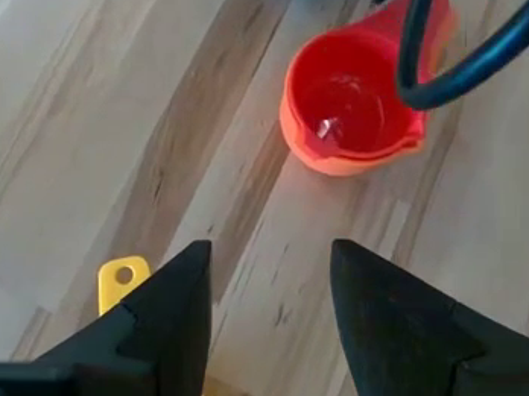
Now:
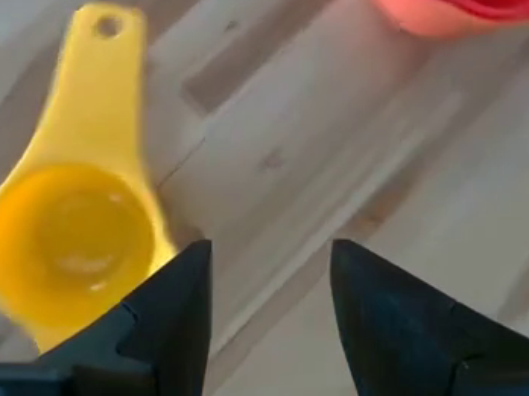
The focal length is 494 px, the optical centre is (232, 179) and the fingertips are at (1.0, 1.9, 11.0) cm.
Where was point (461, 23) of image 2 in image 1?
[361, 168]
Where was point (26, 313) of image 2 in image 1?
out of view
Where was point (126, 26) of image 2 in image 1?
[135, 272]
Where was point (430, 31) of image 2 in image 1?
[353, 175]
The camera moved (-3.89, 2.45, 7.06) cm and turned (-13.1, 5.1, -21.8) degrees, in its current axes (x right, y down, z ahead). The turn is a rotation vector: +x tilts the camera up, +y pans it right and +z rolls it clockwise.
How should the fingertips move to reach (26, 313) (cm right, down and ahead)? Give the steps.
Same point in image 1: out of view, so can't triangulate
Depth ≈ 19.3 cm
Right of the camera = (x - centre x) * depth / focal length = (26 - 232) * 19.3 / 494 = -8.0 cm
Down from the camera = (y - centre y) * depth / focal length = (313 - 179) * 19.3 / 494 = 5.2 cm
Offset = (right, down, depth) - fingertips = (-8.0, 5.2, 19.3) - (1.0, 1.9, 11.0) = (-9.0, 3.3, 8.3) cm
Between the fingers? no
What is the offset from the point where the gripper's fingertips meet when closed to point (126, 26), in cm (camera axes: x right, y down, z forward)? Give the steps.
Same point in image 1: (135, 272)
Lens distortion: small
Corrected for the turn = (135, 272) rotated by (13.1, -5.1, 21.8) degrees = (83, 110)
Shift in y = 110 - 26 = 84 px
Pixels from centre = 110 - 179 = -69 px
Depth = (focal length * move down - pixels from centre * move ahead) / shift = (494 * 2.45 - (-69) * 7.06) / 84 = (1210.3 - (-487.14)) / 84 = 1697.44 / 84 = 20.2 cm
Right of the camera = (x - centre x) * depth / focal length = (126 - 232) * 20.2 / 494 = -4.3 cm
Down from the camera = (y - centre y) * depth / focal length = (26 - 179) * 20.2 / 494 = -6.3 cm
Offset = (right, down, depth) - fingertips = (-4.3, -6.3, 20.2) - (1.0, 1.9, 11.0) = (-5.3, -8.2, 9.2) cm
Between the fingers? no
